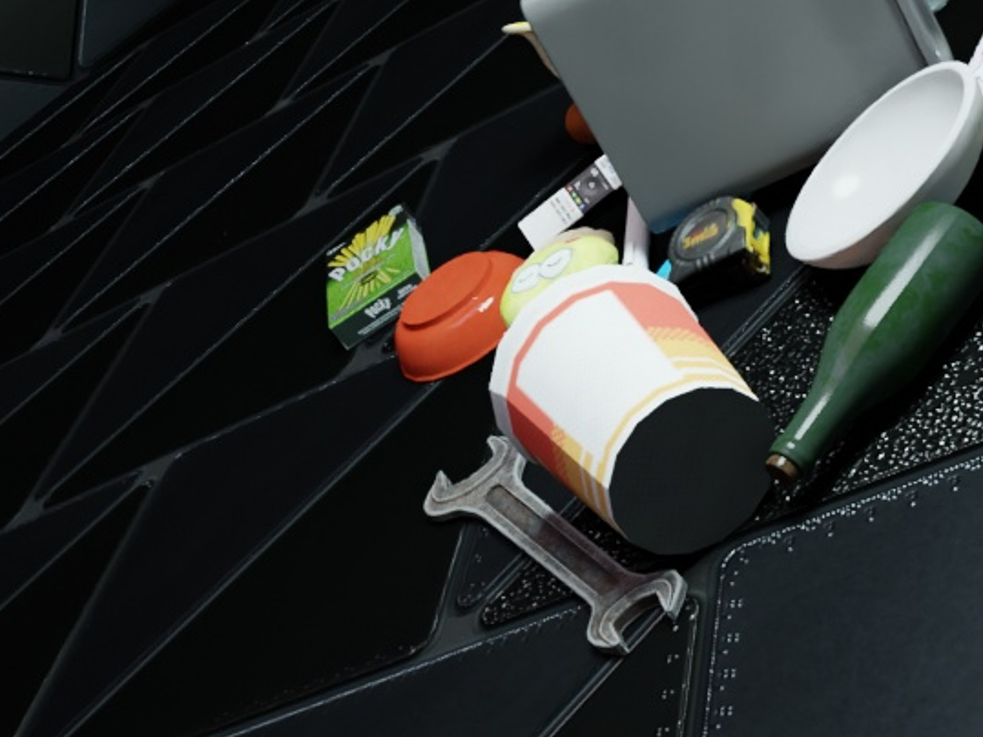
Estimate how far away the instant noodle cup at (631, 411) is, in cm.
87.3
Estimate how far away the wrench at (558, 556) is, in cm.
92.9
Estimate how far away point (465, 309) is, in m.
1.188
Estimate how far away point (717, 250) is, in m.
1.039
